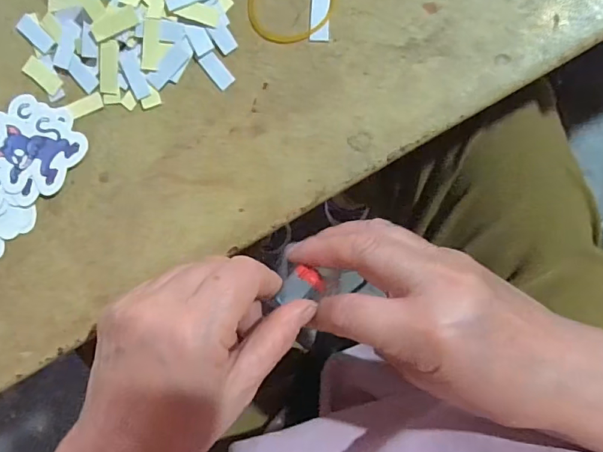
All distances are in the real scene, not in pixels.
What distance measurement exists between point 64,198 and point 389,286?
20.1cm

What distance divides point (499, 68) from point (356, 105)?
3.02 inches

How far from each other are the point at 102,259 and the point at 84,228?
0.91 inches

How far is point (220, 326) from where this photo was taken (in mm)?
201

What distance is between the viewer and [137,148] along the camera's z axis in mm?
273

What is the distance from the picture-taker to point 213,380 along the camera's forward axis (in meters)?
0.200

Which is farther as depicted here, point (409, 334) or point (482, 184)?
point (482, 184)

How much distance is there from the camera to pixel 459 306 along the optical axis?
21.1cm

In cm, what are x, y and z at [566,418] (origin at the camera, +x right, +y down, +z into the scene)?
(11.7, 8.6, 22.2)

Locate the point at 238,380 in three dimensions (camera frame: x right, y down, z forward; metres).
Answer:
(-0.031, 0.074, 0.221)

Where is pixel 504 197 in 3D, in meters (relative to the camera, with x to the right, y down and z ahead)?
(0.156, -0.022, 0.382)

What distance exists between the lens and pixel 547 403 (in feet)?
0.726

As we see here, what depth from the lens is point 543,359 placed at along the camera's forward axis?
8.76 inches

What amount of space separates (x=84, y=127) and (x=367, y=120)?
169 mm

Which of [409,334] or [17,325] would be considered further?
[17,325]

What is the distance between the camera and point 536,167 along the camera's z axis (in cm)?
37.4

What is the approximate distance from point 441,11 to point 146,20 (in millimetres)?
165

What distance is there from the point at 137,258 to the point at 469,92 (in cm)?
21.2

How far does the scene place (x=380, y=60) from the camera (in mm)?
263

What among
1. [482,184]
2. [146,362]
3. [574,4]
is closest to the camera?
[146,362]

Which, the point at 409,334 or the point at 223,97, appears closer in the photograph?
the point at 409,334

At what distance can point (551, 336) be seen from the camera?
0.229 metres

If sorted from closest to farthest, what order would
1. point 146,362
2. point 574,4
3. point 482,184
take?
point 146,362
point 574,4
point 482,184
